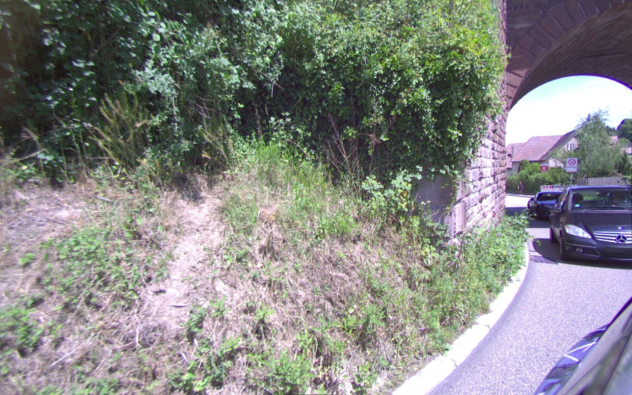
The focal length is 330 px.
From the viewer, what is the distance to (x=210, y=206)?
9.69ft

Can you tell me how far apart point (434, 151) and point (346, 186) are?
1.16m

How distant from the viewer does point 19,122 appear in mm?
2680

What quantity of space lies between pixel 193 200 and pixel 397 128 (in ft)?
8.40

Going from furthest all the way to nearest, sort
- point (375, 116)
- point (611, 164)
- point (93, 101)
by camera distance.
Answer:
point (611, 164)
point (375, 116)
point (93, 101)

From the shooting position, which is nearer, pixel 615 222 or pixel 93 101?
pixel 93 101

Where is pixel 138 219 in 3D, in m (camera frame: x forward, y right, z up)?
(2.34, -1.24, -0.17)

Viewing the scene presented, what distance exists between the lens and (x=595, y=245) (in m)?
6.48

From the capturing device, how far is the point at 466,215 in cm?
442

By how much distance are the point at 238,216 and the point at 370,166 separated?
2.11 metres

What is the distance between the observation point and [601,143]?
3788cm

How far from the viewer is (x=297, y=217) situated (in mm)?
3048

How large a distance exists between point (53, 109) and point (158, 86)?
94 cm

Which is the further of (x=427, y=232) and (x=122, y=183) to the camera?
(x=427, y=232)

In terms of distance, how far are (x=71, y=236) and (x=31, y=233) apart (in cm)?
29

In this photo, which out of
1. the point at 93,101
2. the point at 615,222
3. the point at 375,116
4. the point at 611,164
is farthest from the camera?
the point at 611,164

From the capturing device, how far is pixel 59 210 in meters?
2.38

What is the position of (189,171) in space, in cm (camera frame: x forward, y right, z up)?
(334, -125, 22)

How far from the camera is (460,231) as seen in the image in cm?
435

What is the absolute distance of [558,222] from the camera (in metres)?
8.31

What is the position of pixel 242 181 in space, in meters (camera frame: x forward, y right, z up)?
(3.31, -0.70, 0.12)

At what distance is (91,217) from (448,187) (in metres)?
3.65

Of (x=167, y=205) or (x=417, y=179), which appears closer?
(x=167, y=205)
